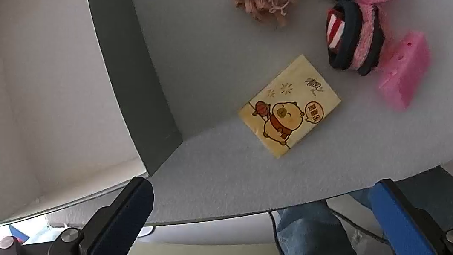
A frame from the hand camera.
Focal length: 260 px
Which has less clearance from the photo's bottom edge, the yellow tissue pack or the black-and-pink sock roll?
the yellow tissue pack
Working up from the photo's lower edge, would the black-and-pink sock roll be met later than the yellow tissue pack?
yes
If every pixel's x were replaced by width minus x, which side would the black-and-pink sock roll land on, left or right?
left
